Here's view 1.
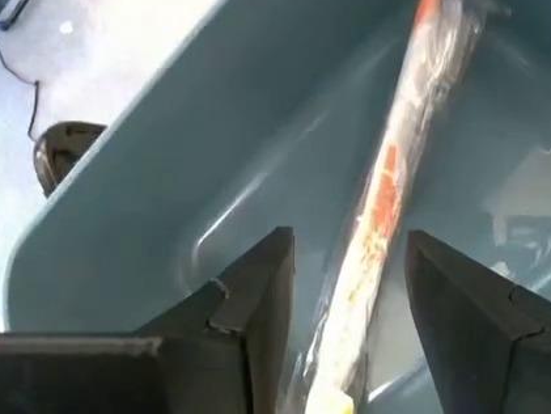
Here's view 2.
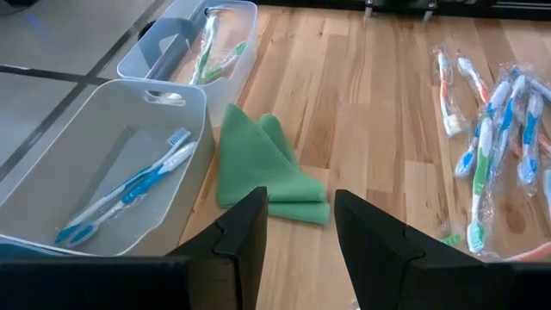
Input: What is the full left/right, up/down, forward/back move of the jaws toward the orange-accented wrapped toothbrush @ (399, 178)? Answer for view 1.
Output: 2.2cm to the right, then 0.4cm up, then 4.9cm forward
